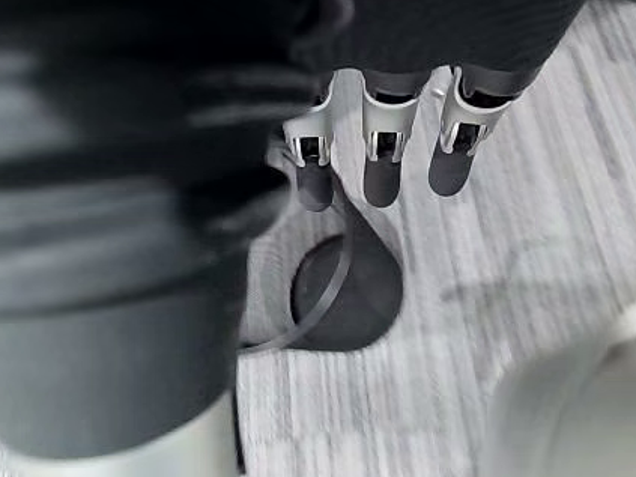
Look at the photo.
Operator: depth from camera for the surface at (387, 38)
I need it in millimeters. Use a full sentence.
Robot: Measured from the camera, the surface at (387, 38) is 76 millimeters away.
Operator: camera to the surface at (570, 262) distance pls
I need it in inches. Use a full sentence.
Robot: Measured from the camera, the surface at (570, 262) is 21 inches away.
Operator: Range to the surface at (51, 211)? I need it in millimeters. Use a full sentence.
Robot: The surface at (51, 211) has a depth from the camera of 52 millimeters.
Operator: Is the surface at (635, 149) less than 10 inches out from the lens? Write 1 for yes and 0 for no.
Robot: 0
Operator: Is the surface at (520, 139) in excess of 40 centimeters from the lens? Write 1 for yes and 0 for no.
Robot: 1
